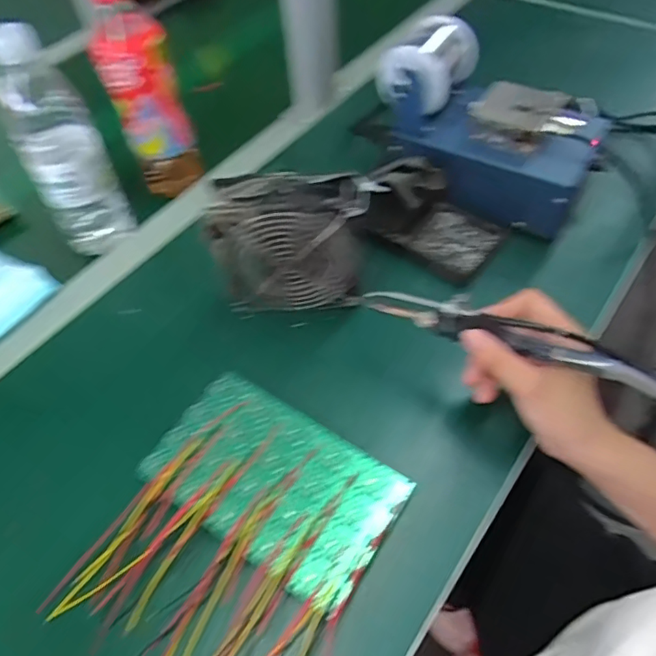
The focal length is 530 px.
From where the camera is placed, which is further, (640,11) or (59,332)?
(640,11)

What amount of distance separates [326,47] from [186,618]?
0.60m

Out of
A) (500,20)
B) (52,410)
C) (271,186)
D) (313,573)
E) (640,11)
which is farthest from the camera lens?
(500,20)

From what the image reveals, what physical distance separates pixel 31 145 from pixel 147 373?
0.748 feet

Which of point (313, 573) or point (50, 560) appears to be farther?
point (50, 560)

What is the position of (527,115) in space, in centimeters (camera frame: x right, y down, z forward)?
(18.3, -19.5, 49.7)

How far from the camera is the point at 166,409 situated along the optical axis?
468 mm

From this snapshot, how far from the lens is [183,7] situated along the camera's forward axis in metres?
1.08

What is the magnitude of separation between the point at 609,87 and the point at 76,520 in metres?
0.89

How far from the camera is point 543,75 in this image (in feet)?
2.83

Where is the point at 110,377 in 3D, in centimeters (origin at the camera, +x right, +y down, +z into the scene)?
(-19.3, 4.4, 46.6)

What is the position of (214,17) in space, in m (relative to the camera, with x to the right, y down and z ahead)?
(-0.230, -0.625, 1.073)

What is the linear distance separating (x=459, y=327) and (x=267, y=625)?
23.7cm

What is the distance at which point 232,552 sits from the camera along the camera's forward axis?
357mm

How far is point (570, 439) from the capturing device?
0.36 meters

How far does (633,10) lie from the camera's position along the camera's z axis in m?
0.75

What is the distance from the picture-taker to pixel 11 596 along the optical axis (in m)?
0.39

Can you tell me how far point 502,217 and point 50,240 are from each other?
486 millimetres

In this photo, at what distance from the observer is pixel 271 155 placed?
0.65m

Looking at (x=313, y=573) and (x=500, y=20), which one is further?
(x=500, y=20)

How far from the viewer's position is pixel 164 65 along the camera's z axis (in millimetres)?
508

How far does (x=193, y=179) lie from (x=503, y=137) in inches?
13.36

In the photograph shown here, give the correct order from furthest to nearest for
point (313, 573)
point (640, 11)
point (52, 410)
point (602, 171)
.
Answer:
point (640, 11) → point (602, 171) → point (52, 410) → point (313, 573)
